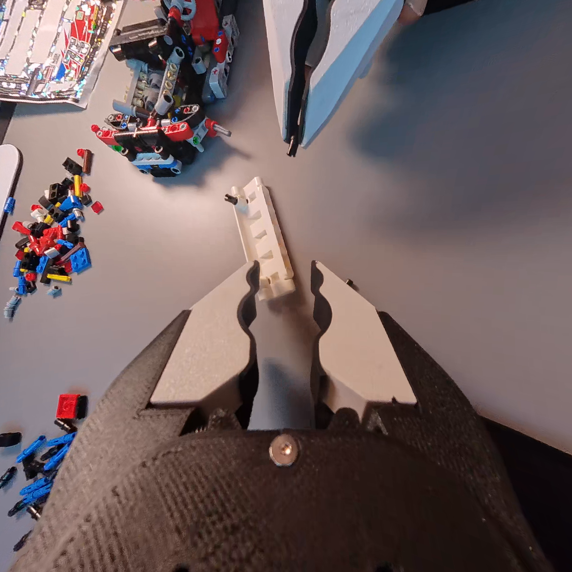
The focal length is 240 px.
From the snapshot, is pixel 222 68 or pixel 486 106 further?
pixel 222 68

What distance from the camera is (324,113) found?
0.382ft

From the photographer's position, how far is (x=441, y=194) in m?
0.150

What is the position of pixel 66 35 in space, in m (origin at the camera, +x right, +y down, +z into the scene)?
(-0.245, -0.280, 0.268)

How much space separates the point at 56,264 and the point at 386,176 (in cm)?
28.3

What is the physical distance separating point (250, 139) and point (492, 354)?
0.218 metres

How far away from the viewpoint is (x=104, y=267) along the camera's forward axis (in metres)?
0.204

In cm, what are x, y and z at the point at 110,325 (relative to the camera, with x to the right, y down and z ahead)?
(-13.9, 3.1, 19.0)

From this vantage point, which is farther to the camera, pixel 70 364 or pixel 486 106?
pixel 70 364

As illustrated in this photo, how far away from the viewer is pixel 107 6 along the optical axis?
10.61 inches

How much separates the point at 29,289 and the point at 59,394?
0.101 m

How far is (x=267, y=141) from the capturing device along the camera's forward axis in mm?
190

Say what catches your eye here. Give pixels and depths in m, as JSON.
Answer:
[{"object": "shiny sticker sheet", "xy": [52, 46], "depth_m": 0.267}]

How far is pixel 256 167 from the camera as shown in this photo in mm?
188

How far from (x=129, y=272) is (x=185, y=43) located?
179 millimetres

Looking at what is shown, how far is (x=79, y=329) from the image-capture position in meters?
0.197

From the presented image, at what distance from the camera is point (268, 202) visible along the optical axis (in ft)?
0.564

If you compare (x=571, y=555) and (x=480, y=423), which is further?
(x=571, y=555)
